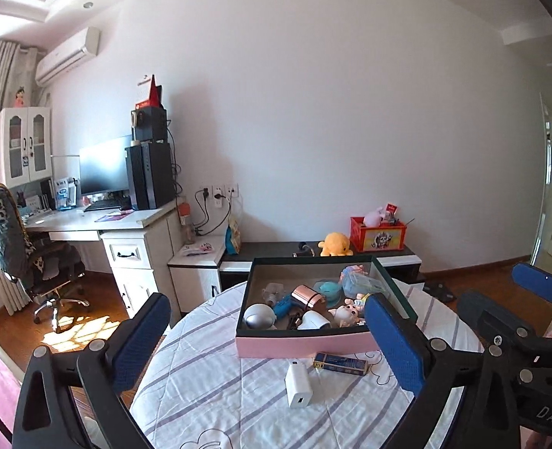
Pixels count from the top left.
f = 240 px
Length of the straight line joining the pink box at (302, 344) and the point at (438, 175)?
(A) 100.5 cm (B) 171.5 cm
B
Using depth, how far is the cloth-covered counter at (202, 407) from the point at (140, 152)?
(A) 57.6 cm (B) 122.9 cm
B
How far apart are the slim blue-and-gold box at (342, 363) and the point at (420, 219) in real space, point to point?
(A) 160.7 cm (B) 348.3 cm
A
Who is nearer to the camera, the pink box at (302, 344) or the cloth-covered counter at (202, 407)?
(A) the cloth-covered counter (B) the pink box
A
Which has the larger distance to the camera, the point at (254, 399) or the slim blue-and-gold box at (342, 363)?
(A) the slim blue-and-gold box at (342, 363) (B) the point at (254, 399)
A
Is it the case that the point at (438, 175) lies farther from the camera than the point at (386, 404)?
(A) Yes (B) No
A
